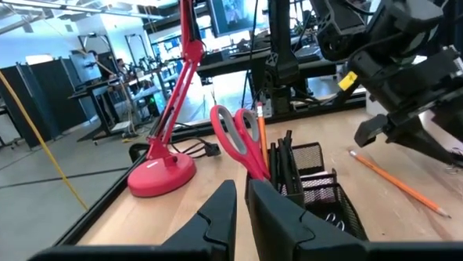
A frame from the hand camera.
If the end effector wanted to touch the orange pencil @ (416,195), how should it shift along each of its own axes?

237 millimetres to the right, then 111 millimetres down, then 175 millimetres forward.

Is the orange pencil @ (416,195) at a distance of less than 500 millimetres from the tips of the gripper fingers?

Yes.

